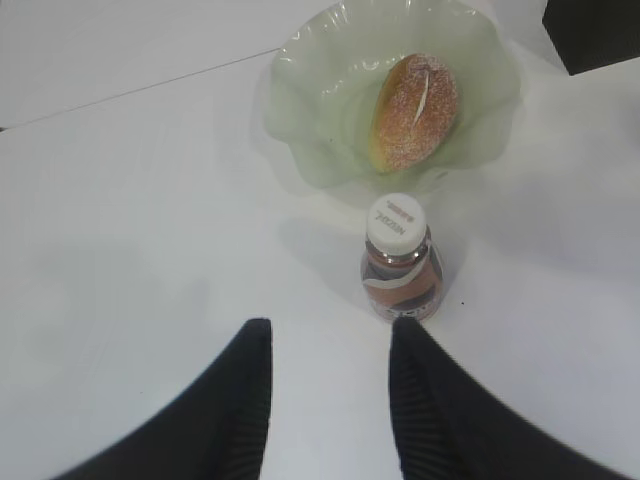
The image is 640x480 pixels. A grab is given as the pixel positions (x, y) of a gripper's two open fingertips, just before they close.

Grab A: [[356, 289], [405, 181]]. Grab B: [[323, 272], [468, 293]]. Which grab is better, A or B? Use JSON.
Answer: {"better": "A", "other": "slips"}

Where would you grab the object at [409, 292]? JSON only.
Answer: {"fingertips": [[340, 212], [453, 285]]}

